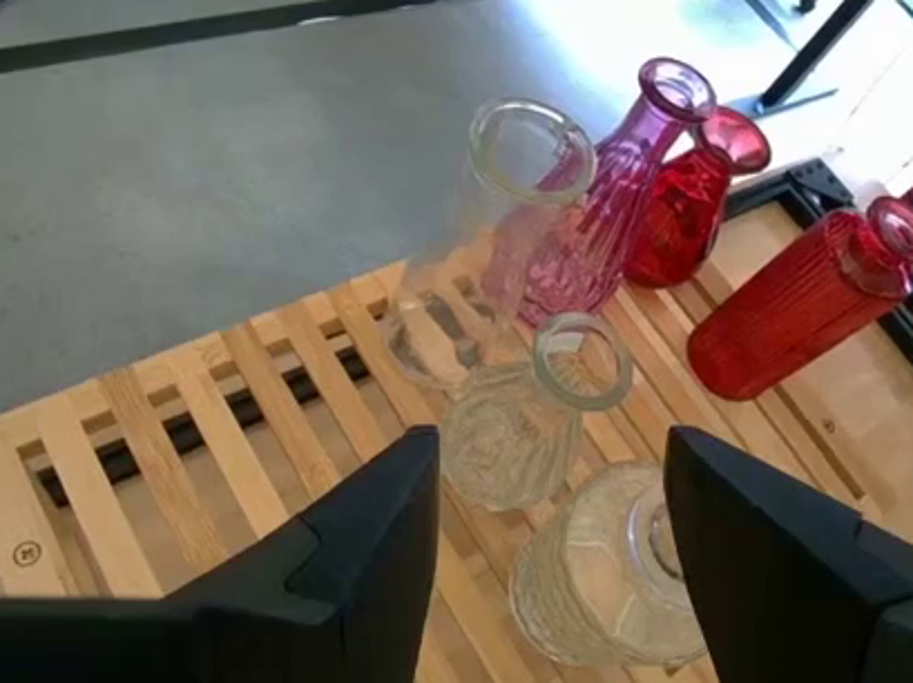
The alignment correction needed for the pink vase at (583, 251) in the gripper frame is 37 mm right and 30 mm down.
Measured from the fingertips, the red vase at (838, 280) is 281 mm away.
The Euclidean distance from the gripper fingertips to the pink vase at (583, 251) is 254 mm.
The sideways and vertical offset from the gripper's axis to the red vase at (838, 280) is 156 mm right and 39 mm down.
